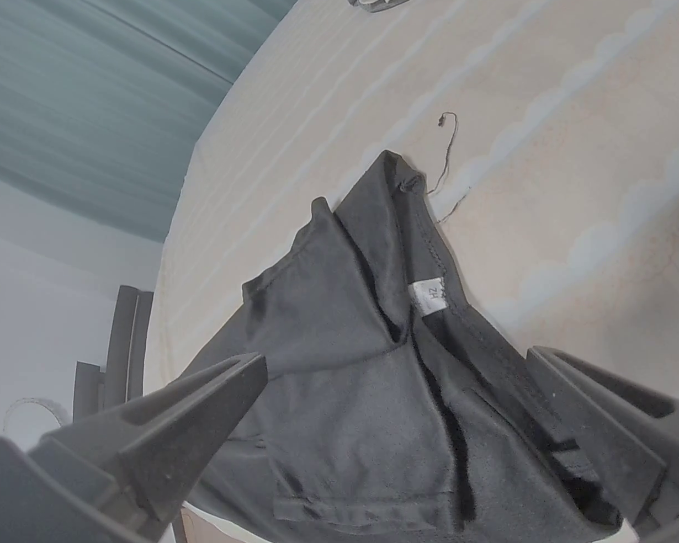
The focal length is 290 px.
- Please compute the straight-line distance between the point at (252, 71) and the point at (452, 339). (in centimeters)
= 114.1
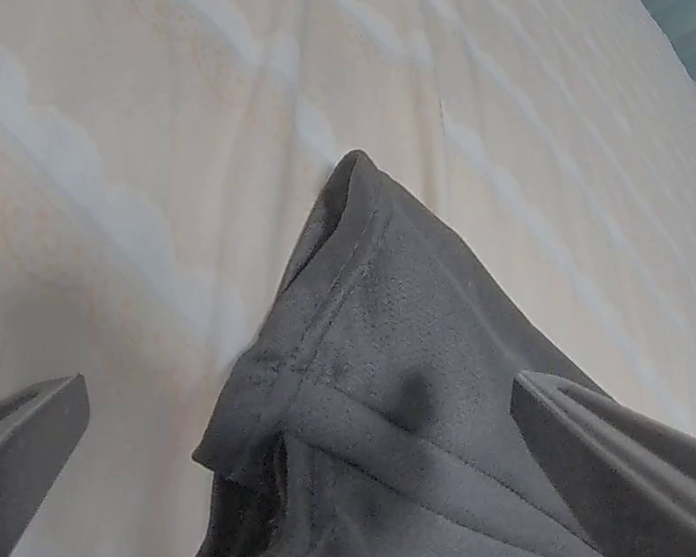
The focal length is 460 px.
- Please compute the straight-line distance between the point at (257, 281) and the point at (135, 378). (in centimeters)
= 4.2
